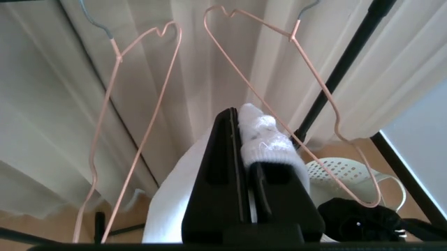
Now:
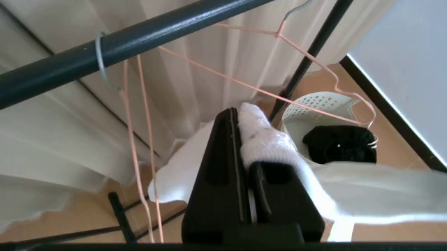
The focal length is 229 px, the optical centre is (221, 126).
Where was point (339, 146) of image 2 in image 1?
[358, 224]
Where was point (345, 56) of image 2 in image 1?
[377, 133]
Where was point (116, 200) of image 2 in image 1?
[102, 222]
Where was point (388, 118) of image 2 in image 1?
[424, 210]
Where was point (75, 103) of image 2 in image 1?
[88, 100]
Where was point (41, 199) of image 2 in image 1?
[29, 199]
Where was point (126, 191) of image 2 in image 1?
[115, 216]
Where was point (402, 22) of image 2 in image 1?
[443, 106]
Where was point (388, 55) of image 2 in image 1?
[425, 138]
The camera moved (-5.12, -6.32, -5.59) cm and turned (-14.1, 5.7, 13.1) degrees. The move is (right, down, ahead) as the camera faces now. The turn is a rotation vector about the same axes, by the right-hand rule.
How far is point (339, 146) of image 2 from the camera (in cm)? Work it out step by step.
Match in image 1: (358, 224)
Lens distortion: small
With the camera's turn undone = (358, 224) rotated by (14.1, -5.7, -13.1) degrees = (333, 133)
Disparity in y = 133 - 146 = -13 px
Pixels from centre = 133 - 126 = 7 px
Depth = (focal length * move down - pixels from centre * move ahead) / disparity = (229 * (-6.32) - 7 * (-5.59)) / (-13) = (-1447.28 - (-39.13)) / (-13) = -1408.15 / (-13) = 108.3 cm
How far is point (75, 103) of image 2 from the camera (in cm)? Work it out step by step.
Match in image 1: (88, 100)
Lens distortion: small
With the camera's turn undone = (88, 100) rotated by (14.1, -5.7, -13.1) degrees = (39, 75)
Disparity in x = 39 - 75 = -36 px
Pixels from centre = 39 - 221 = -182 px
Depth = (focal length * move right - pixels from centre * move ahead) / disparity = (229 * (-5.12) - (-182) * (-5.59)) / (-36) = (-1172.48 - 1017.38) / (-36) = -2189.86 / (-36) = 60.8 cm
